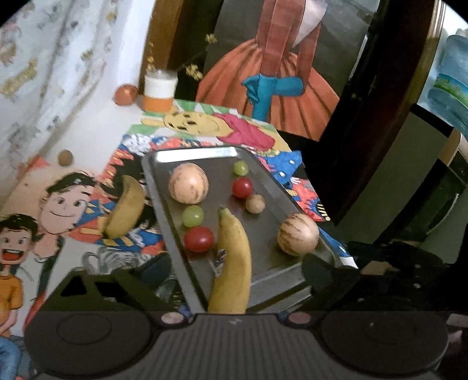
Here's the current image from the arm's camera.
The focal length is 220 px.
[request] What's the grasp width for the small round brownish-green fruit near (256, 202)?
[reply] About 2.7 centimetres
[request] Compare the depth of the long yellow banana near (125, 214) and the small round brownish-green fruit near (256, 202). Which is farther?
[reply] The small round brownish-green fruit
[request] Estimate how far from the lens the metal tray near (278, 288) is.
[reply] About 22.6 centimetres
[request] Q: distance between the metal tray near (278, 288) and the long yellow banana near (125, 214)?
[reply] About 18.7 centimetres
